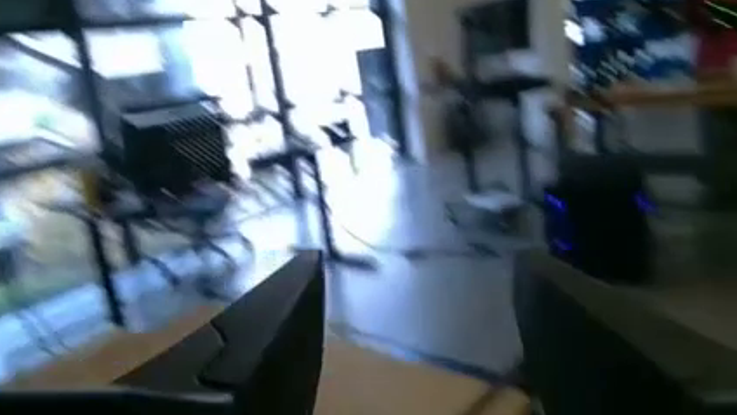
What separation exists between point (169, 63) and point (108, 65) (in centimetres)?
40.2

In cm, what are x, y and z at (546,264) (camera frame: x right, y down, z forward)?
(3.0, 1.0, 9.5)

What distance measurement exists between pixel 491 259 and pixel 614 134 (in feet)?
3.514

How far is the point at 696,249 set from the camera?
2943 millimetres

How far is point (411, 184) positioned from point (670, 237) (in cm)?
237.8

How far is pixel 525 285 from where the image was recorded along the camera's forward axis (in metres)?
0.098

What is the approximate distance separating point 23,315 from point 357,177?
2.806 meters

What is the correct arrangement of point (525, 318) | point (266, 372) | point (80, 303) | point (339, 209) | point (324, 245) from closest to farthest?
1. point (266, 372)
2. point (525, 318)
3. point (80, 303)
4. point (324, 245)
5. point (339, 209)

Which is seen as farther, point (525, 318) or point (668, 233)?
point (668, 233)

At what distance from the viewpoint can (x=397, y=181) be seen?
5181 millimetres

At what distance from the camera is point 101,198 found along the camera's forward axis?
246.5 centimetres

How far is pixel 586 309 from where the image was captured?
78mm

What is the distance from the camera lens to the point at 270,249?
387.1 centimetres

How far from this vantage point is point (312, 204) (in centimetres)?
449.4

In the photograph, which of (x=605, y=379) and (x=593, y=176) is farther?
(x=593, y=176)

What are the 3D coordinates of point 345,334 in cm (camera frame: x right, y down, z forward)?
(-11.0, 59.7, 270.5)

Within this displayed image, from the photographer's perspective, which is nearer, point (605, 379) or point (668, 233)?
point (605, 379)

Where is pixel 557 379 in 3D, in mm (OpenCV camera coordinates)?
(29, 26, 87)

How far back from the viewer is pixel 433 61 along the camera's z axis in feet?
12.452

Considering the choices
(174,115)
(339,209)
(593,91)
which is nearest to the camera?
(174,115)

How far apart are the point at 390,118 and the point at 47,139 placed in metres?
2.784

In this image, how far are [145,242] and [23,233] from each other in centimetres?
69.2

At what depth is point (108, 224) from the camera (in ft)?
8.018
